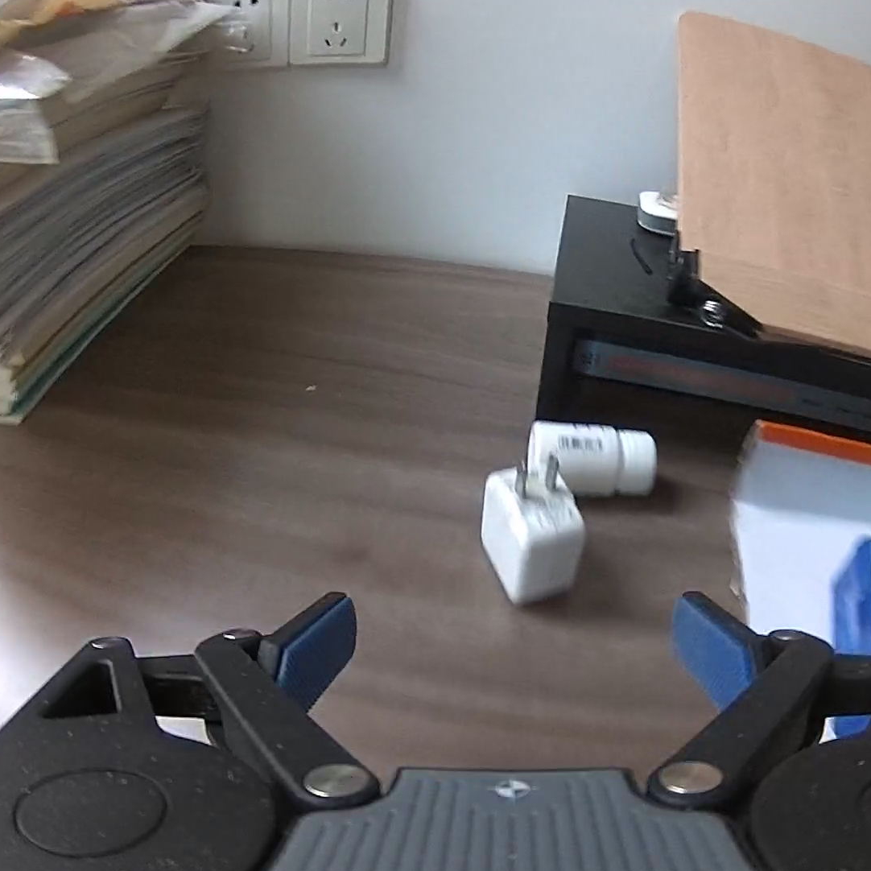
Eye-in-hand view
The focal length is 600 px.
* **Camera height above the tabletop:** 19.6 cm.
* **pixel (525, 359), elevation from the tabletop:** 0.0 cm.
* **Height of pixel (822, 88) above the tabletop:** 19.9 cm.
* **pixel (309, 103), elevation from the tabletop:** 12.7 cm.
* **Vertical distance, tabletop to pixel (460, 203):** 4.6 cm.
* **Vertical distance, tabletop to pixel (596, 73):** 16.7 cm.
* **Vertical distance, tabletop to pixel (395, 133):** 10.2 cm.
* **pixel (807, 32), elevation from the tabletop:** 24.0 cm.
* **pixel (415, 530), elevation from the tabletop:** 0.0 cm.
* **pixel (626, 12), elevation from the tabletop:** 21.9 cm.
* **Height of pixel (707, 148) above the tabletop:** 14.4 cm.
